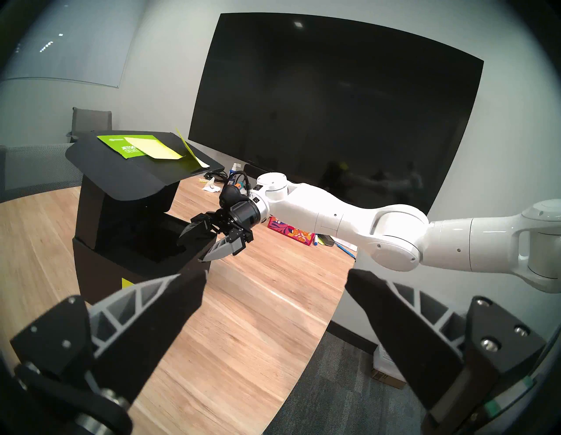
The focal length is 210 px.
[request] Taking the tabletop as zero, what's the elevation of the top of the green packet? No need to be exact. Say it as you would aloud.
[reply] fourteen inches
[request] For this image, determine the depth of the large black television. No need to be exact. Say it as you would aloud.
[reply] forty-one inches
